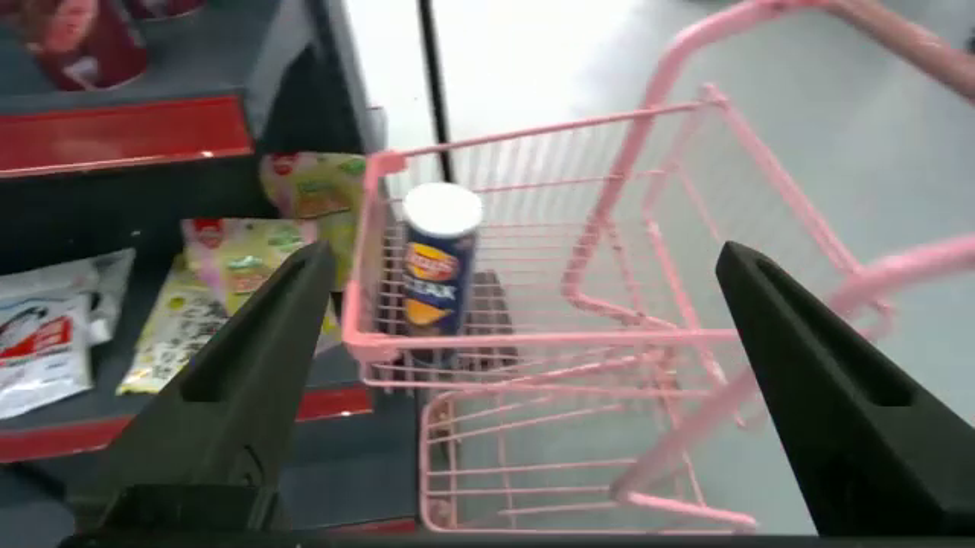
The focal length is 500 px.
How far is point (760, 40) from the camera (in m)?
2.492
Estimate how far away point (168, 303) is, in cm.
72.8
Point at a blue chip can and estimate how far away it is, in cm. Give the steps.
Position in the image: (442, 206)
Endpoints: (404, 259), (473, 259)
Apparent size = 473 - 404 = 69 px
Physical size ≈ 6.3 cm
Depth = focal length × physical size / apparent size = 500 × 6.3 / 69 = 45.7 cm
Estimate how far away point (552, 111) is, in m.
2.088
